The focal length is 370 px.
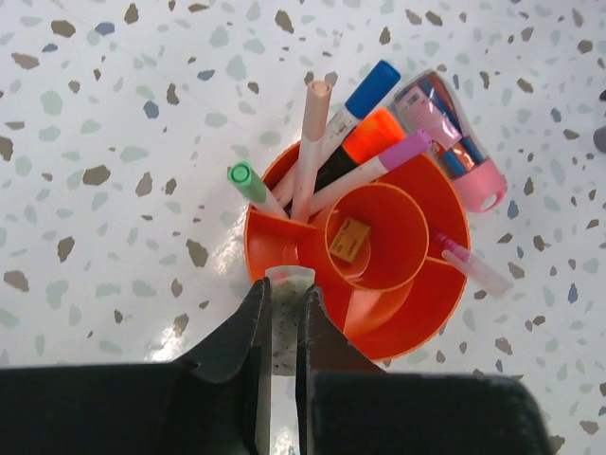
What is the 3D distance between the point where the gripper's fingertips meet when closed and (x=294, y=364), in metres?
0.037

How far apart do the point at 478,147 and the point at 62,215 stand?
0.351 meters

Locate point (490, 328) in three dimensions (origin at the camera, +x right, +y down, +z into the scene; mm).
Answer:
(169, 92, 343)

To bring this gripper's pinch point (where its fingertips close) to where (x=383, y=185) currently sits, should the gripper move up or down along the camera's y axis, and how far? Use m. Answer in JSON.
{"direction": "up", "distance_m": 0.050}

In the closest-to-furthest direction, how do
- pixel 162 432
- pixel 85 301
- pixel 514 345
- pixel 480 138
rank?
1. pixel 162 432
2. pixel 85 301
3. pixel 514 345
4. pixel 480 138

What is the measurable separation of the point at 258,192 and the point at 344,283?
0.069 metres

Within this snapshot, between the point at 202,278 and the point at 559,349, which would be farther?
the point at 559,349

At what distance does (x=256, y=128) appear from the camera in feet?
1.072

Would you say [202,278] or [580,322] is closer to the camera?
[202,278]

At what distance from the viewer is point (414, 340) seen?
23.7 centimetres

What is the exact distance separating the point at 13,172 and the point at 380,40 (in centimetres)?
34.2

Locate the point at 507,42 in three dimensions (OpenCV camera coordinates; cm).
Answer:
(21.2, -20.1, 38.9)

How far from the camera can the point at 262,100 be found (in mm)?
331

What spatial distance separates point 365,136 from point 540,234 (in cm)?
24.9

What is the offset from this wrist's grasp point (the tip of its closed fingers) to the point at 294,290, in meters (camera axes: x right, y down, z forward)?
(0.002, 0.000, 0.000)

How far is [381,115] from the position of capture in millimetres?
220

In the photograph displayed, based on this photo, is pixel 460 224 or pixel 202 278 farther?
pixel 202 278

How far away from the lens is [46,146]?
293 millimetres

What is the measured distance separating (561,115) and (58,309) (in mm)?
510

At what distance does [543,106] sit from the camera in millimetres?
387

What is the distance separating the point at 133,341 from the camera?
286mm

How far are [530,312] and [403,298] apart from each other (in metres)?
0.151

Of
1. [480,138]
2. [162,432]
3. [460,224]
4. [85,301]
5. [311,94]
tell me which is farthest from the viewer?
[480,138]

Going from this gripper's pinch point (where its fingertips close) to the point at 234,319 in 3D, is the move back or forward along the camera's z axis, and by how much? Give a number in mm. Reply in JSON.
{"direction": "back", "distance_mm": 46}

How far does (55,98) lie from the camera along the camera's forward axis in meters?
0.298

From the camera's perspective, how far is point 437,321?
0.238 m

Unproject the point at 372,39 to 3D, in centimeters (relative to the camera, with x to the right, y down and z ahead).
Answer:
(6.2, -18.7, 36.0)
